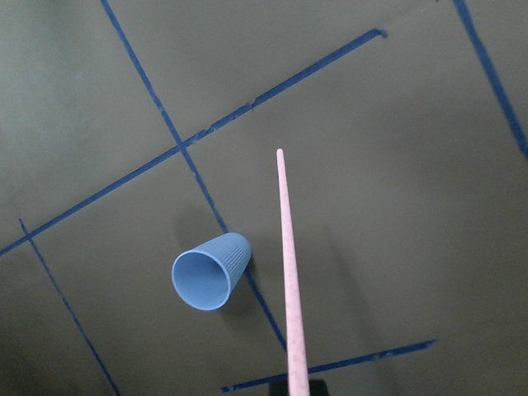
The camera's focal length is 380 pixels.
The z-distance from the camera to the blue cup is 549 mm.
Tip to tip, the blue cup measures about 112 mm.
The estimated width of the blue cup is 78 mm.
